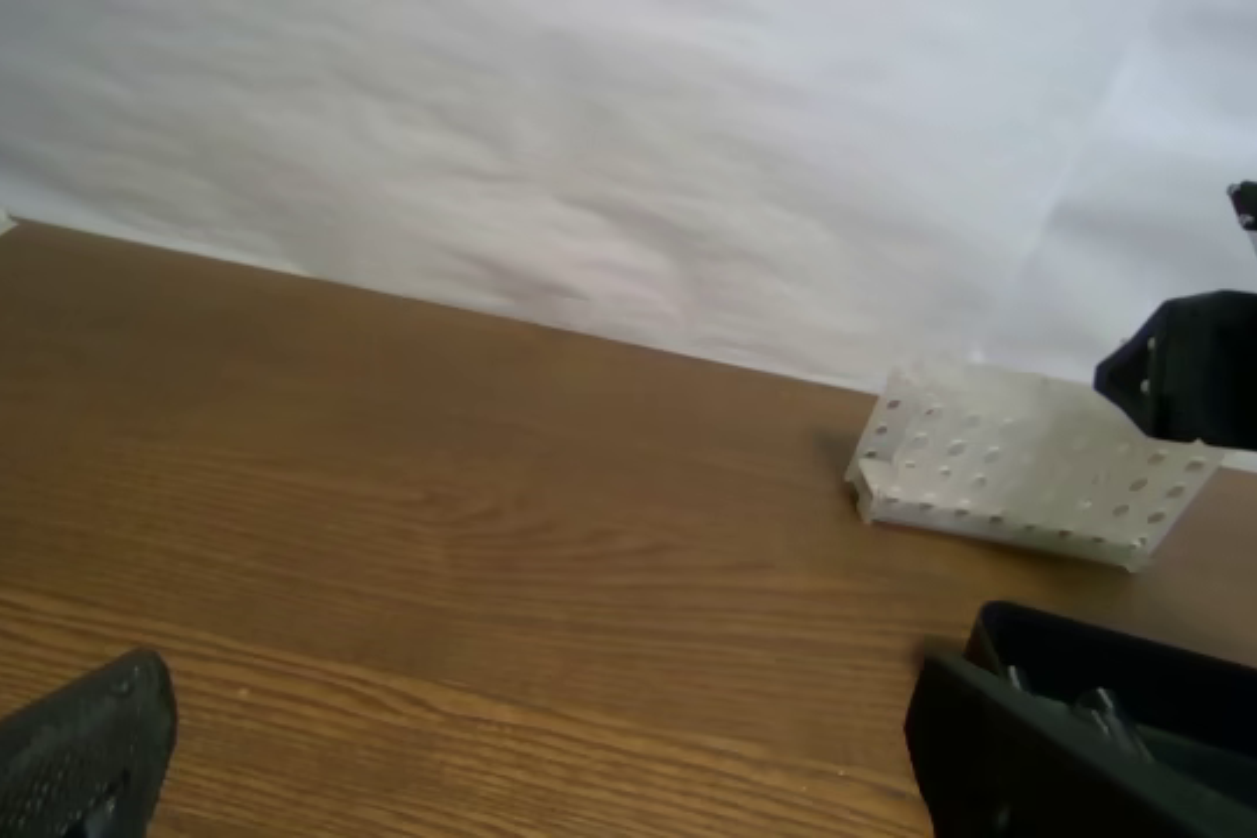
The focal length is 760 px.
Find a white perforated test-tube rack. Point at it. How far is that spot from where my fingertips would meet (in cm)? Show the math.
Where the fingertips would meet: pixel (537, 700), depth ≈ 9.6 cm
White perforated test-tube rack: pixel (1004, 457), depth ≈ 44.0 cm
Ahead = object depth - fingertip depth = 44.0 - 9.6 = 34.4 cm
Right of the fingertips ≈ 27.5 cm
Down from the fingertips ≈ -1.4 cm
Total distance = √(ahead² + right² + down²) = √(34.4² + 27.5² + (-1.4)²) = 44.1 cm
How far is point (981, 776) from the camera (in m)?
0.078
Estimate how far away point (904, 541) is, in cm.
45.0
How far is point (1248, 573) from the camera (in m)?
0.479
